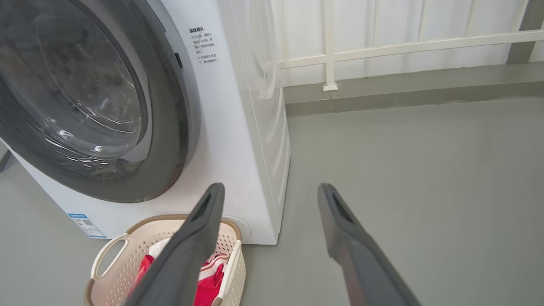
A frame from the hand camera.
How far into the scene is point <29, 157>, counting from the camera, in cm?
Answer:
47.2
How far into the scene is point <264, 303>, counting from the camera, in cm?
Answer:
48.3
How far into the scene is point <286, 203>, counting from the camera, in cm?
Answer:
73.1
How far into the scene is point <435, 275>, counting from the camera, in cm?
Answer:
47.7
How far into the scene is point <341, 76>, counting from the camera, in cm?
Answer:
138.2
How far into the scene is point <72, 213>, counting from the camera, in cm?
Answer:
63.7
